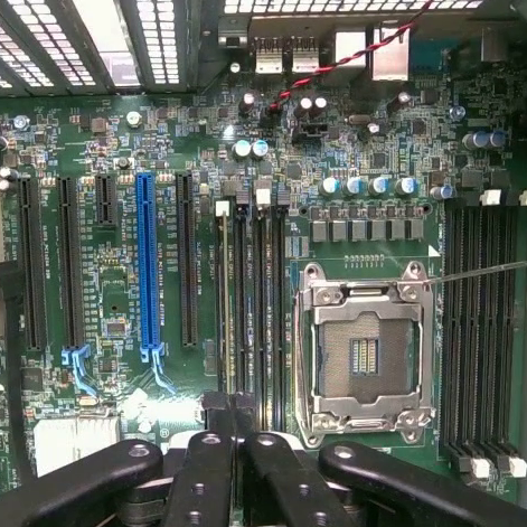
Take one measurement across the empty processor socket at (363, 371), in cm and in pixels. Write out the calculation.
Actual size ≈ 8.4 cm
Opposite edges: (362, 281), (364, 432)
Size in the image = sqrt((364 - 362)^2 + (432 - 281)^2) = 151 px
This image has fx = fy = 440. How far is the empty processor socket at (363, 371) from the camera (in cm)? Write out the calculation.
Depth = focal length * actual size / size in the image = 440 * 8.4 / 151 = 24.5 cm
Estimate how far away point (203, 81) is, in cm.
23.0
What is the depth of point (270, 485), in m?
0.09
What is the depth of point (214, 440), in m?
0.11
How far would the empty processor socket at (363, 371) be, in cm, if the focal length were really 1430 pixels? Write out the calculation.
Depth = focal length * actual size / size in the image = 1430 * 8.4 / 151 = 79.5 cm
